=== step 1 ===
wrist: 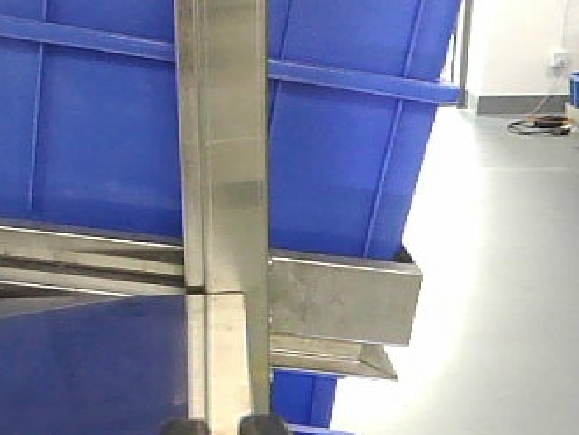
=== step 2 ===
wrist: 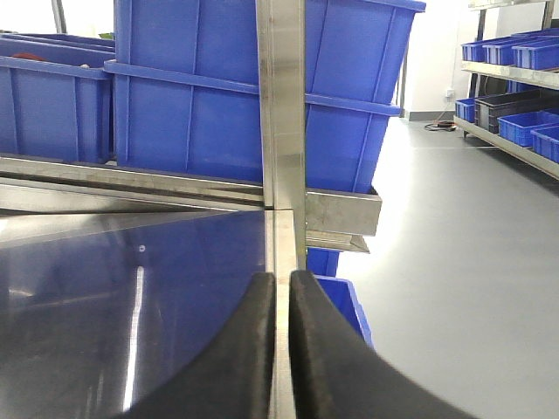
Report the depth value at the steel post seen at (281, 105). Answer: 60.9 centimetres.
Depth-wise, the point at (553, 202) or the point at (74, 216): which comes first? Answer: The point at (74, 216).
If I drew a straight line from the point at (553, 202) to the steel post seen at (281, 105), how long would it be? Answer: 276.9 centimetres.
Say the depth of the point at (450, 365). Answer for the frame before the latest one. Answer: 225.6 centimetres.
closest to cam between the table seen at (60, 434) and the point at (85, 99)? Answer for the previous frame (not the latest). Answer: The table seen at (60, 434).
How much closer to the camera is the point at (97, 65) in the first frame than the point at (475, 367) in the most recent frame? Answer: 68.1 centimetres.
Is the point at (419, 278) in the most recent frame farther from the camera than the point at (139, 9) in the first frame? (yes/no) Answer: Yes.
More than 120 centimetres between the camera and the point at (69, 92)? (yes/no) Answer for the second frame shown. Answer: No.
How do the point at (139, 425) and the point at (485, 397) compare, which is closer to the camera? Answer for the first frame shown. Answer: The point at (139, 425).
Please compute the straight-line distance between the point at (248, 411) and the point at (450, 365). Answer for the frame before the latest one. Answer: 183.9 centimetres.
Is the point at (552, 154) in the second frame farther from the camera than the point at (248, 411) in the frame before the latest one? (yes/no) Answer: Yes.
